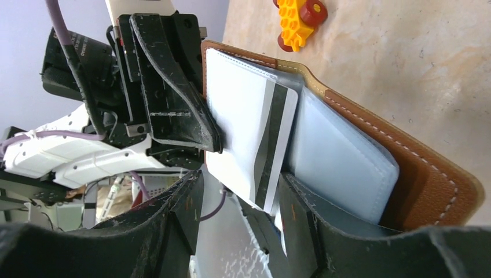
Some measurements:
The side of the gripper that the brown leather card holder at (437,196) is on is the right.
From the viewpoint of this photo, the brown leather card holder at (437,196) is 77 millimeters away.
